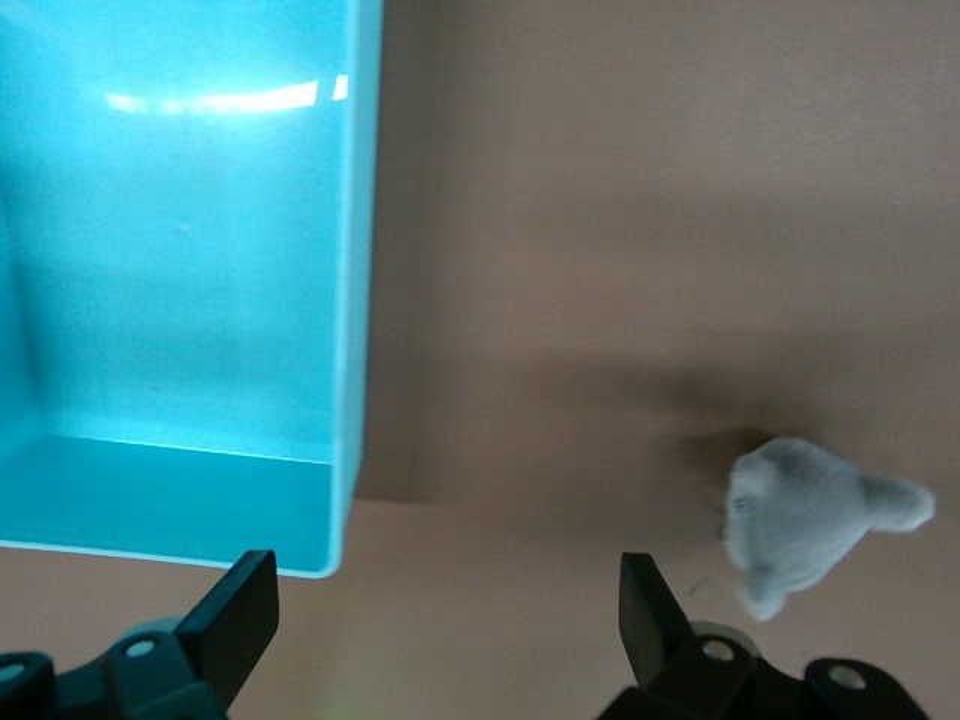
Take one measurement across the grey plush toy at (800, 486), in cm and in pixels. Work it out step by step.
True size ≈ 8.3 cm
Opposite edges: (772, 441), (843, 556)
Apparent size = √((843 - 772)² + (556 - 441)²) = 135 px
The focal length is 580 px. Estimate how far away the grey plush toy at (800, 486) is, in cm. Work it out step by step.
Distance = focal length × true size / apparent size = 580 × 8.3 / 135 = 35.7 cm
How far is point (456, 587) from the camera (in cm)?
44.0
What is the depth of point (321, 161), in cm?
32.9
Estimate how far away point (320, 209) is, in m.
0.339
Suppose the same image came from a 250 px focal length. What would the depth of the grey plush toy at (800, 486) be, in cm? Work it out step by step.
Distance = focal length × true size / apparent size = 250 × 8.3 / 135 = 15.4 cm
